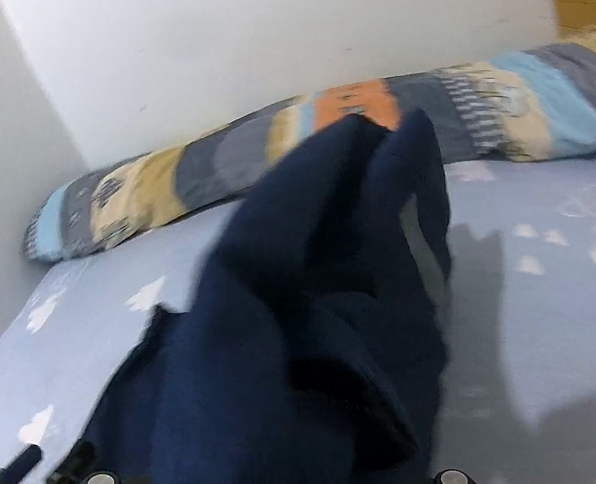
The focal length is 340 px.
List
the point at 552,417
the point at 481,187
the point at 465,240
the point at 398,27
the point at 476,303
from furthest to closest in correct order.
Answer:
1. the point at 398,27
2. the point at 481,187
3. the point at 465,240
4. the point at 476,303
5. the point at 552,417

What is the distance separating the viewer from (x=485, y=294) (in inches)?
12.64

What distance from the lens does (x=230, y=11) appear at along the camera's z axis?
35.56 inches

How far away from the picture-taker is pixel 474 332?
29.0 centimetres

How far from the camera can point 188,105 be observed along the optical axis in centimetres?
109.2

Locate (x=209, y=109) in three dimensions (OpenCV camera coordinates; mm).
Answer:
(-292, -467, 1099)

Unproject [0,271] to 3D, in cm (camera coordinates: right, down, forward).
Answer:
(-86.6, 4.7, 72.6)

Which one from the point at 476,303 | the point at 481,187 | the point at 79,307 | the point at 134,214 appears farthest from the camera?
the point at 134,214

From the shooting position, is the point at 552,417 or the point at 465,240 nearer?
the point at 552,417

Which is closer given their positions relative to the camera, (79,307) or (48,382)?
(48,382)

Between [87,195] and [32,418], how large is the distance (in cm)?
58.9

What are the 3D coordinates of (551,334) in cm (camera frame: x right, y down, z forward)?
(24.1, 7.5, 25.1)

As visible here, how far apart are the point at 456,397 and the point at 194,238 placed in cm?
54.5

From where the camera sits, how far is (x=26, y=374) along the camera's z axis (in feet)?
1.505

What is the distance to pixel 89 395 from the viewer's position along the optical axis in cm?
37.2

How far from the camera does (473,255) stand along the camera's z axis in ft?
1.231

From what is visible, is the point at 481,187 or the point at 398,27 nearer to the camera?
the point at 481,187

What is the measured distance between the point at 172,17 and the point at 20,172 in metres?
0.722

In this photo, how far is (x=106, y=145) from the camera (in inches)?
46.25

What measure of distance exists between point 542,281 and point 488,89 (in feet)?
1.290

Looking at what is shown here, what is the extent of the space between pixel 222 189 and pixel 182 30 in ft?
2.269

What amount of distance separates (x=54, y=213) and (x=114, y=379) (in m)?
0.694

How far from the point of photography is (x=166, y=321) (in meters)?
0.394
